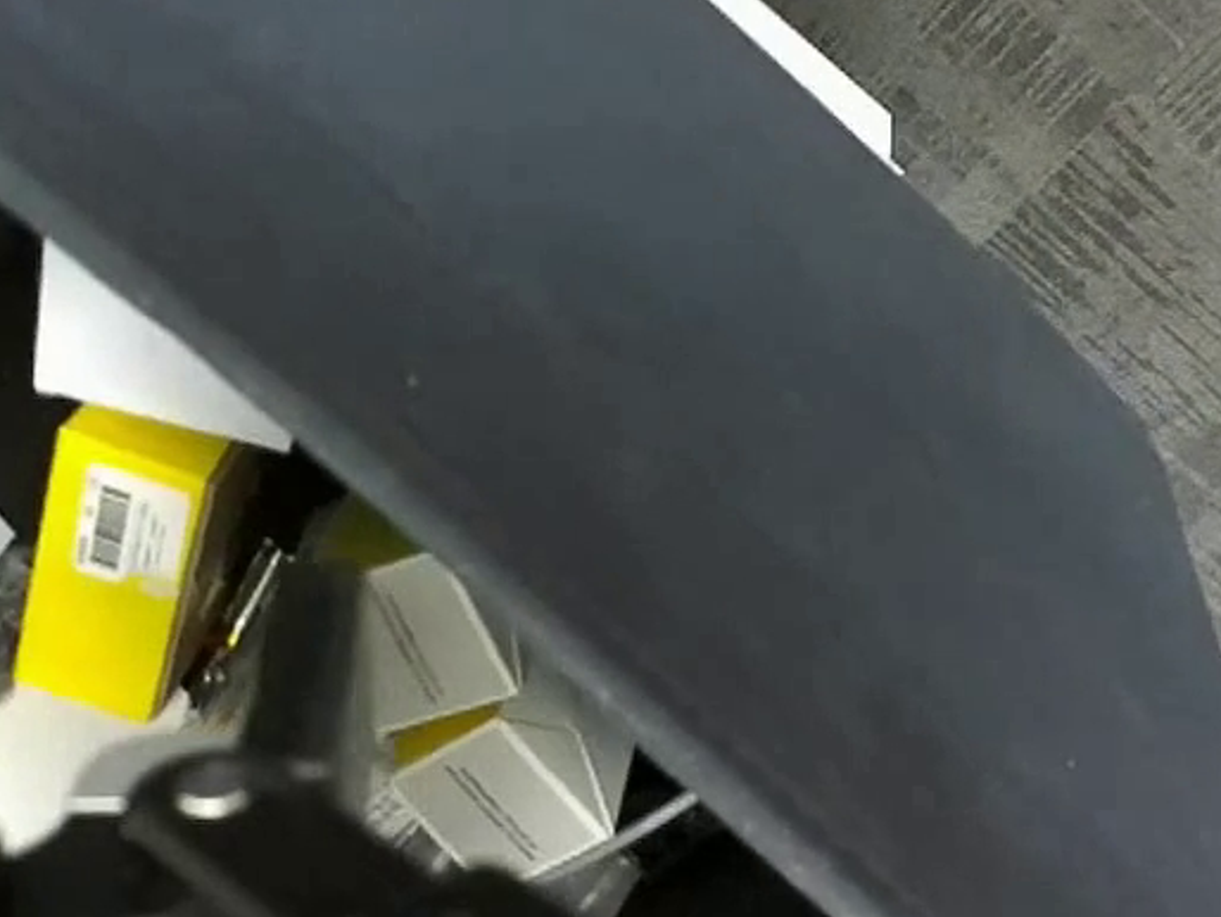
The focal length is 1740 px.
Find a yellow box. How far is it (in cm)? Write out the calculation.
Position in the image: (143, 492)
Endpoints: (36, 543), (216, 588)
Size in pixels = √((216 - 36)² + (588 - 543)²) = 186 px
True size ≈ 5.5 cm
Distance from the camera = focal length × true size / size in pixels = 1740 × 5.5 / 186 = 51.5 cm
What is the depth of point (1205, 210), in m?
1.409
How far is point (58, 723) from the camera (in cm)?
54.5
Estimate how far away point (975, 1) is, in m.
1.360
